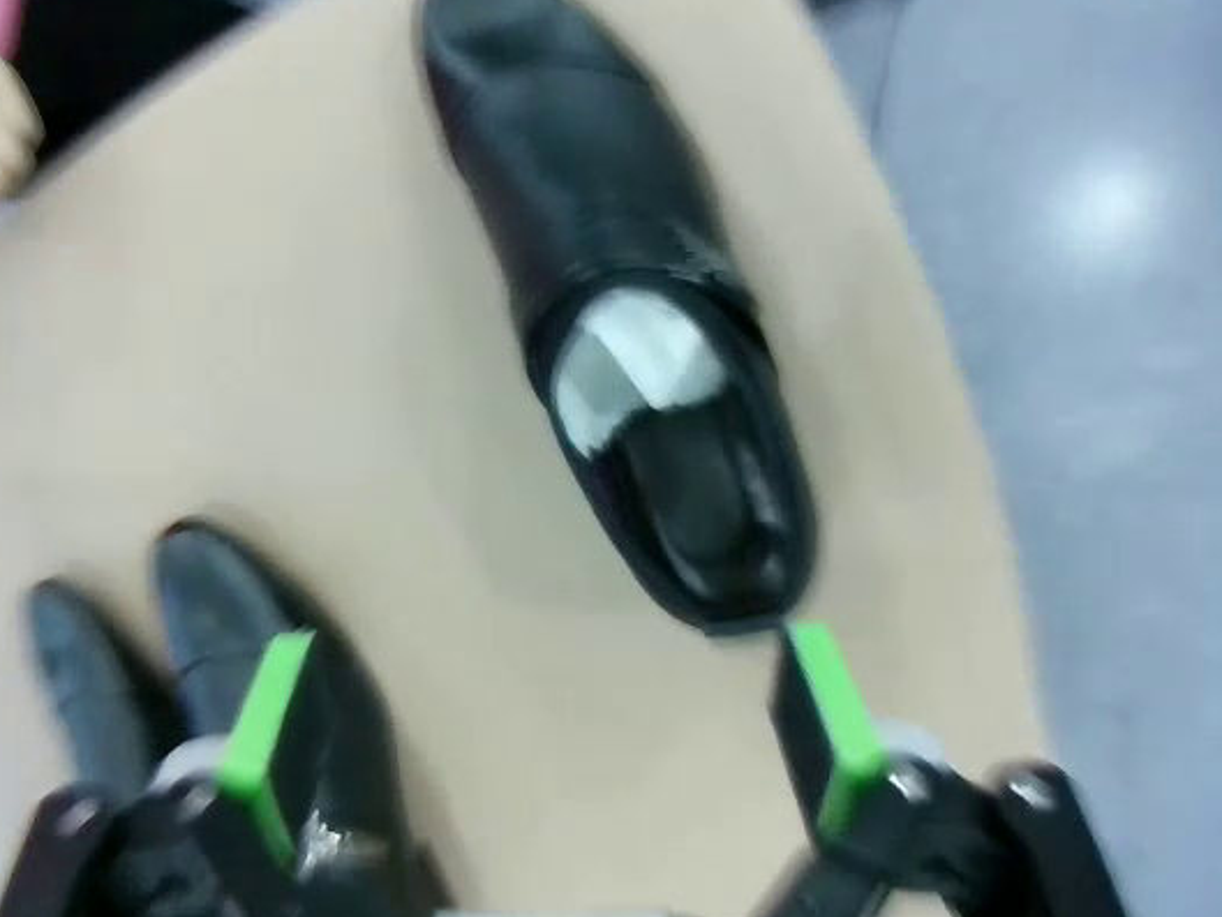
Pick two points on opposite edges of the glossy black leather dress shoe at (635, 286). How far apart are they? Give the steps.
Real span ≈ 7.0 cm
Opposite edges: (517, 329), (728, 253)
Span in the image = √((728 - 517)² + (329 - 253)²) = 224 px
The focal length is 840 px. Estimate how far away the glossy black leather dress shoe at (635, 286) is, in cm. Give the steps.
Distance = focal length · real span / span in the image = 840 · 7.0 / 224 = 26.2 cm
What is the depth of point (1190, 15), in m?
0.93
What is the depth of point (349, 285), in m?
0.36
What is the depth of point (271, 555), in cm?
38.6
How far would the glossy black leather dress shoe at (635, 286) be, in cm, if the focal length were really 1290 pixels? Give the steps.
Distance = focal length · real span / span in the image = 1290 · 7.0 / 224 = 40.3 cm
